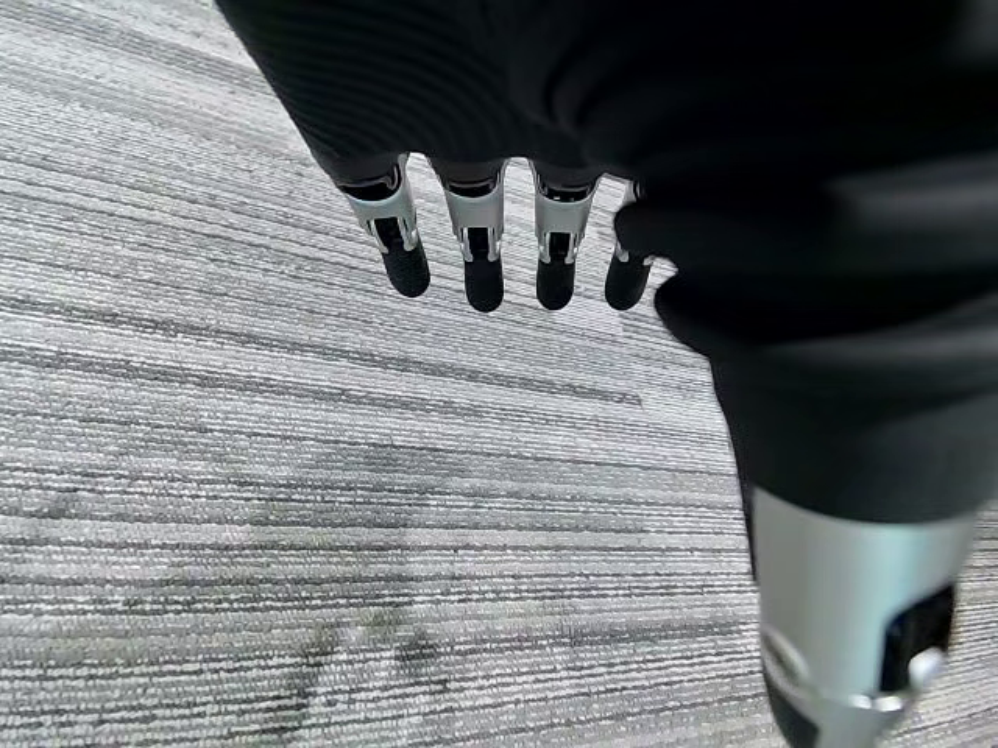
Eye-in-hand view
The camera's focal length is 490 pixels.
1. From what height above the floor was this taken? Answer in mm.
about 292 millimetres
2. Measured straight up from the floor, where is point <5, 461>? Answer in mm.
about 0 millimetres
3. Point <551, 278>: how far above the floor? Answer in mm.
about 186 millimetres
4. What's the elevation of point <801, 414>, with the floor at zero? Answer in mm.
about 261 millimetres
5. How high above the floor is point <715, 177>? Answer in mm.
about 274 millimetres
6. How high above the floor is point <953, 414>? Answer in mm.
about 272 millimetres
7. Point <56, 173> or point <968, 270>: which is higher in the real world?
point <968, 270>
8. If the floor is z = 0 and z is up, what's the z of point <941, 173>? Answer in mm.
about 286 millimetres
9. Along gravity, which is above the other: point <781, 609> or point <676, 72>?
point <676, 72>
